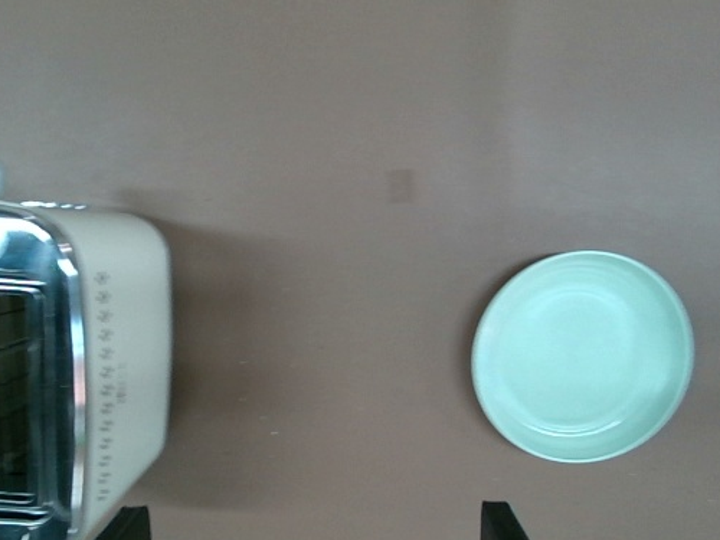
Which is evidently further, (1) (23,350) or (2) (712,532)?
(2) (712,532)

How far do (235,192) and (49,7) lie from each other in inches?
9.06

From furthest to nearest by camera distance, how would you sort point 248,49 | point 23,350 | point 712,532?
point 712,532 > point 248,49 > point 23,350

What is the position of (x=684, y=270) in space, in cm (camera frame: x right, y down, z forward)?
(30.4, 0.0, 52.4)

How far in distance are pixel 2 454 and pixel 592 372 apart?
1.616ft

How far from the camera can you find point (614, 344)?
1.717 ft

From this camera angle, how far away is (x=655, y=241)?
1.713ft

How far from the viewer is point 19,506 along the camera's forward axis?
0.357 meters

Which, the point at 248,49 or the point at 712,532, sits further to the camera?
the point at 712,532

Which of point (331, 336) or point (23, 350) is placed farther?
point (331, 336)

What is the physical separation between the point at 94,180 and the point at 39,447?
261 mm

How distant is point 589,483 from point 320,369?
0.951 ft

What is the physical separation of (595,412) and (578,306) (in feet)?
0.346

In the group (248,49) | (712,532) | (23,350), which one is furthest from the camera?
(712,532)

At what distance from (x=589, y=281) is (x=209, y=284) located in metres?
0.354

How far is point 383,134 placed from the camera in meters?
0.515

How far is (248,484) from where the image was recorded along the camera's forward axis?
0.542m

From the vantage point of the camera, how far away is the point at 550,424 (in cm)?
52.7

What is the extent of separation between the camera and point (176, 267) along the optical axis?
526mm

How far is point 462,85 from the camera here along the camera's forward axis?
0.512 metres

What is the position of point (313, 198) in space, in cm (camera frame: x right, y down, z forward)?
(-4.3, -6.6, 52.0)

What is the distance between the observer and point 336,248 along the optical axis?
1.718ft

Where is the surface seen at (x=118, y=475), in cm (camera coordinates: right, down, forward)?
(-18.5, 15.8, 41.4)
